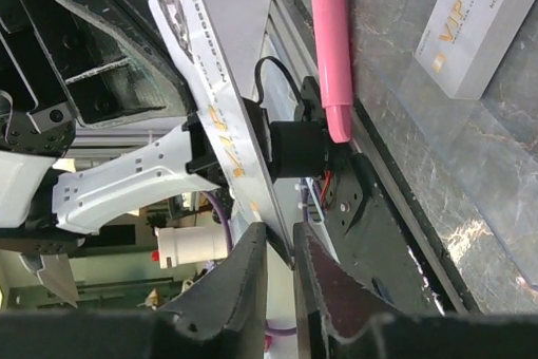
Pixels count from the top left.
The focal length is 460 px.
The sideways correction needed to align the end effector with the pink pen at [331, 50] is 1.9 inches right.
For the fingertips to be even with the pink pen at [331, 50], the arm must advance 12.0 inches.
